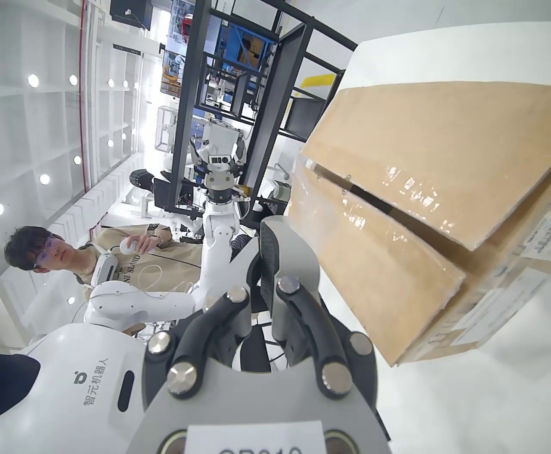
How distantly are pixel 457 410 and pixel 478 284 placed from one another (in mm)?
244

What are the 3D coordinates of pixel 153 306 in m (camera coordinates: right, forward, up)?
(-0.309, 0.532, -0.212)

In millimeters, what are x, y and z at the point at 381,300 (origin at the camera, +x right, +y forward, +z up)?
(109, 208, -76)

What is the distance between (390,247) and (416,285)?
0.134 ft

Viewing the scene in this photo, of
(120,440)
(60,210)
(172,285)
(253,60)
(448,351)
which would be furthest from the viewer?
(60,210)

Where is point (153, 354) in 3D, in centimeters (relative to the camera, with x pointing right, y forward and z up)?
(-3.7, 6.3, -4.0)

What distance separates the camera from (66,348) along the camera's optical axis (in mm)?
342

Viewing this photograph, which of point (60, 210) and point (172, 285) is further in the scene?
point (60, 210)

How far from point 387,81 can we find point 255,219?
4.110 ft

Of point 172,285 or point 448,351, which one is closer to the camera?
point 448,351

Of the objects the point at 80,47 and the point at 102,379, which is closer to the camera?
the point at 102,379

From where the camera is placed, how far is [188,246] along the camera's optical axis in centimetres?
104.1

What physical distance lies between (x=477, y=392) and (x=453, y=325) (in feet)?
0.549

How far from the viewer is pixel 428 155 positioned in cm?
17.7

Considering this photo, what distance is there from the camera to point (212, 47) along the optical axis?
282.0 cm

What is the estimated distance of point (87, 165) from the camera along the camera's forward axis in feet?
14.756

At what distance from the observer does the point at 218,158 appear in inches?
22.64

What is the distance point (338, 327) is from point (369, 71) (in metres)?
0.644

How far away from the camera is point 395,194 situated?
0.192 meters

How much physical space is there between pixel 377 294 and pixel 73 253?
44.29 inches

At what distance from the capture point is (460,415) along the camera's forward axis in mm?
240

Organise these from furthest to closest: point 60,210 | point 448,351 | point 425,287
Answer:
point 60,210 > point 448,351 > point 425,287

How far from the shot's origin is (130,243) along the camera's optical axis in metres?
0.895
